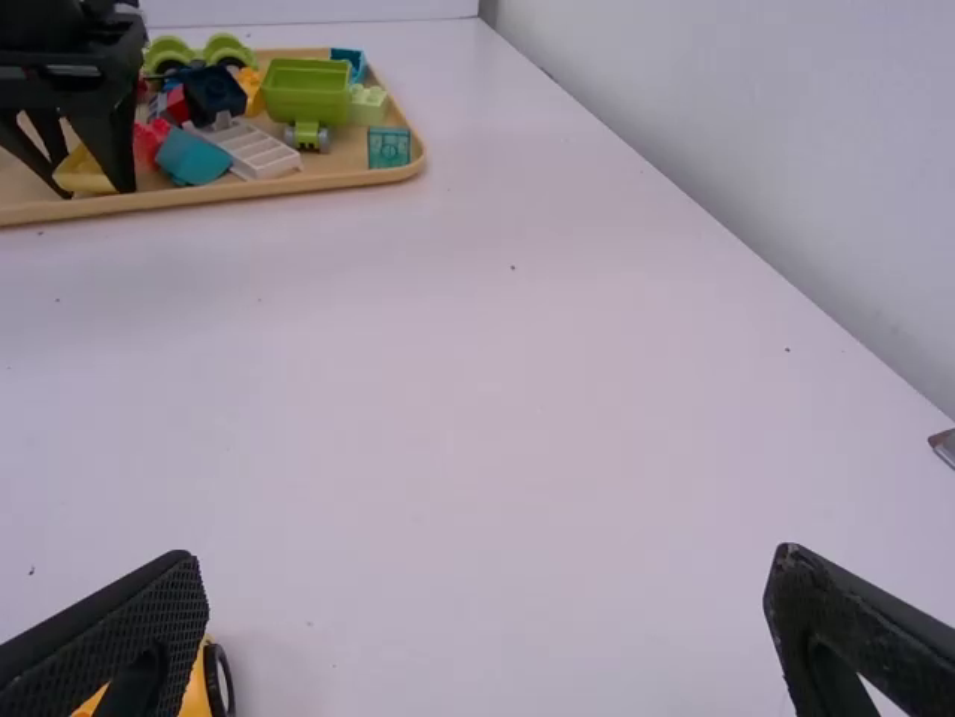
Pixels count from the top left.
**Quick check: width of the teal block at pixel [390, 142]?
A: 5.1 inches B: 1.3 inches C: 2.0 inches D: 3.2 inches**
B: 1.3 inches

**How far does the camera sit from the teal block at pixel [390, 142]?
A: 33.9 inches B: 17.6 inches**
B: 17.6 inches

